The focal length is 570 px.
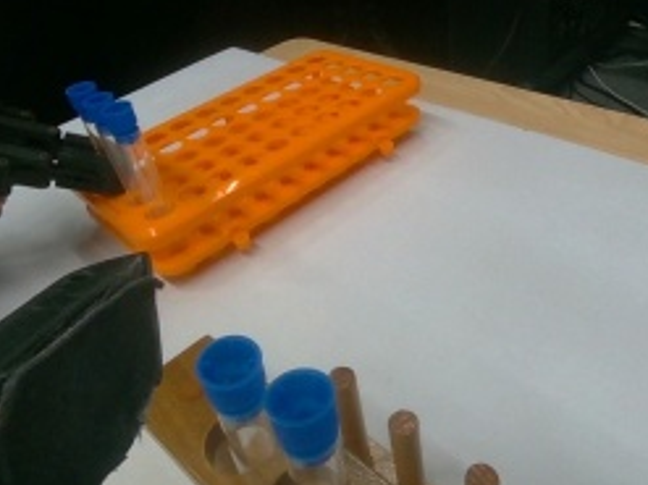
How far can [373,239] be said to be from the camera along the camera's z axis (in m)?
0.366

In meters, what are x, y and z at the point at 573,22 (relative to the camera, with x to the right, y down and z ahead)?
(0.761, -0.673, 1.670)

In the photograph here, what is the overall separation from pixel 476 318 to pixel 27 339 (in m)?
0.262

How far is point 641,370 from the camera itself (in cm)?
25.5

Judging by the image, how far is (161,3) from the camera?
126.1cm

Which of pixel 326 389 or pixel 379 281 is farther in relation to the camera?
pixel 379 281

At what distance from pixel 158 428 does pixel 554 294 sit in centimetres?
21.5

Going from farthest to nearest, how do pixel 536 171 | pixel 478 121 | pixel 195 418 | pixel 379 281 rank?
1. pixel 478 121
2. pixel 536 171
3. pixel 379 281
4. pixel 195 418

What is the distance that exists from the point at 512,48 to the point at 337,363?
1.511 m

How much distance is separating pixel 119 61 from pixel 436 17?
852 mm

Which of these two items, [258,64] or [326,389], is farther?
[258,64]

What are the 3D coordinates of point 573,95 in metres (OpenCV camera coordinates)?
(0.783, -0.461, 1.721)

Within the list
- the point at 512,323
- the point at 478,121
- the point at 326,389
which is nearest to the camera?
the point at 326,389

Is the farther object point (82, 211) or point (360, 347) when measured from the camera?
point (82, 211)

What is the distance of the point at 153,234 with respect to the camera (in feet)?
1.098

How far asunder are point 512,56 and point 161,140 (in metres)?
1.387

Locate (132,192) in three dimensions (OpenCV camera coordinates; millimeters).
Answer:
(-113, -30, 351)

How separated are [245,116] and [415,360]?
0.234m

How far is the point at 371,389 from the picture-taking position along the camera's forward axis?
278 millimetres

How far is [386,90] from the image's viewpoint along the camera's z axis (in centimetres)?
42.5

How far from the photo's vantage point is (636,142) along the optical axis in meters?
0.431

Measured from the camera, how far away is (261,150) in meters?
0.386

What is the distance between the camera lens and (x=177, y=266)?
13.90 inches
